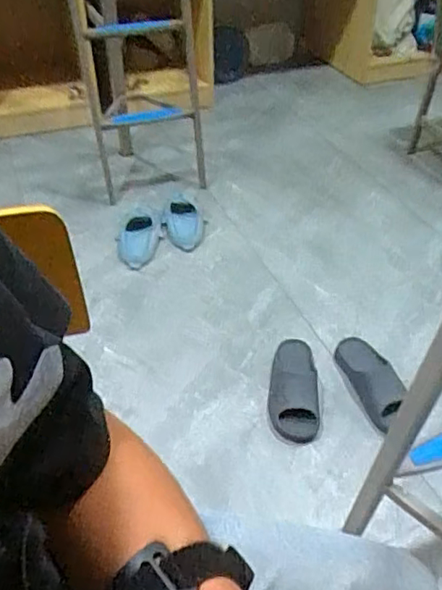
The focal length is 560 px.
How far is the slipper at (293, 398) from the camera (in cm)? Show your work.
Opposite edges: (294, 339), (294, 443)
Real size across the line of sight: about 23.6 cm
Apparent size = 443 - 339 = 104 px
Depth = focal length * real size / apparent size = 560 * 23.6 / 104 = 127.1 cm
